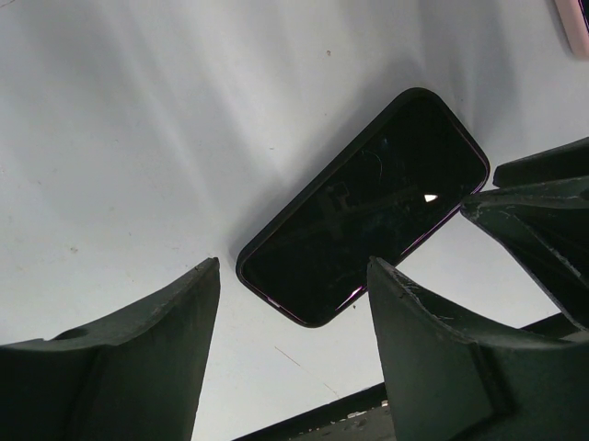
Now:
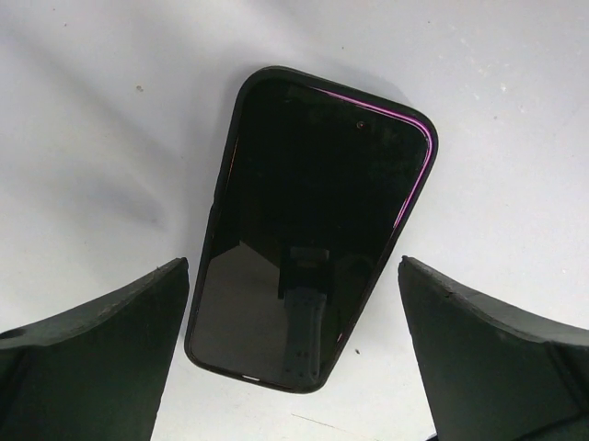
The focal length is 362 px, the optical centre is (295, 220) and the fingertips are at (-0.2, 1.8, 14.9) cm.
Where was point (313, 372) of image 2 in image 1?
[322, 313]
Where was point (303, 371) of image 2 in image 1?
[314, 310]
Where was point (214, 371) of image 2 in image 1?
[249, 288]
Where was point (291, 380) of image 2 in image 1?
[303, 314]
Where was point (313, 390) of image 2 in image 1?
[314, 327]
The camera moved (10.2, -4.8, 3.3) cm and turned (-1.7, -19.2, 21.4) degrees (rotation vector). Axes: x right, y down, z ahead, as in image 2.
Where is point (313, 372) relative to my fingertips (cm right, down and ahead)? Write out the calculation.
Same point in image 1: (322, 313)
Lens distortion: small
Without the rotation = (322, 313) rotated by (1.7, 19.2, -21.4) degrees = (483, 269)
Parallax in x = 483 - 313 = 170 px
Pixels from centre = 483 - 295 = 188 px
Depth = (focal length * move right - pixels from centre * move ahead) / parallax = (362 * 10.2 - 188 * 3.3) / 170 = (3692.4 - 620.4) / 170 = 3072 / 170 = 18.1 cm
Right of the camera = (x - centre x) * depth / focal length = (313 - 295) * 18.1 / 362 = 0.9 cm
Down from the camera = (y - centre y) * depth / focal length = (372 - 220) * 18.1 / 362 = 7.6 cm
From the fingertips = (right, down, depth) - fingertips = (0.9, 7.6, 18.1) - (-0.2, 1.8, 14.9) = (1.1, 5.8, 3.2) cm
Between the fingers? no
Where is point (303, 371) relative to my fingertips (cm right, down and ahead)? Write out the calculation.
Same point in image 1: (314, 310)
Lens distortion: small
Without the rotation = (314, 310) rotated by (1.7, 19.2, -21.4) degrees = (473, 269)
Parallax in x = 473 - 303 = 170 px
Pixels from centre = 473 - 295 = 178 px
Depth = (focal length * move right - pixels from centre * move ahead) / parallax = (362 * 10.2 - 178 * 3.3) / 170 = (3692.4 - 587.4) / 170 = 3105 / 170 = 18.3 cm
Right of the camera = (x - centre x) * depth / focal length = (303 - 295) * 18.3 / 362 = 0.4 cm
Down from the camera = (y - centre y) * depth / focal length = (371 - 220) * 18.3 / 362 = 7.6 cm
From the fingertips = (right, down, depth) - fingertips = (0.4, 7.6, 18.3) - (-0.2, 1.8, 14.9) = (0.6, 5.8, 3.4) cm
Between the fingers? no
